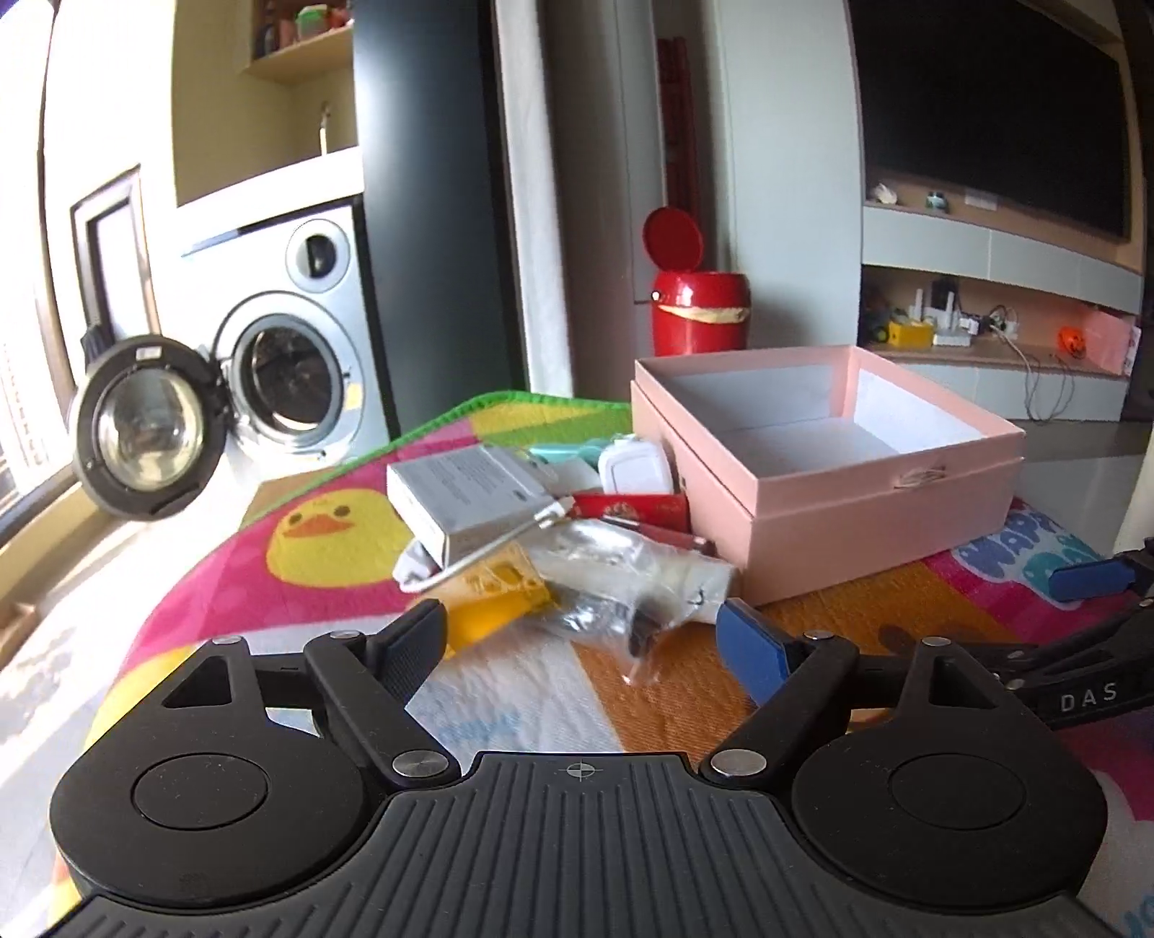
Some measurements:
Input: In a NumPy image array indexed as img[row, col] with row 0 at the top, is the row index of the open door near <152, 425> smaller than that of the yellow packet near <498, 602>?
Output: yes
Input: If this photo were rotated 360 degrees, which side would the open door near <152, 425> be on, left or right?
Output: left
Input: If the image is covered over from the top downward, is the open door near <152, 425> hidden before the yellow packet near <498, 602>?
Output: yes
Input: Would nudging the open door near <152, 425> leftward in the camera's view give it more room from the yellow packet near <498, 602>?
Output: yes
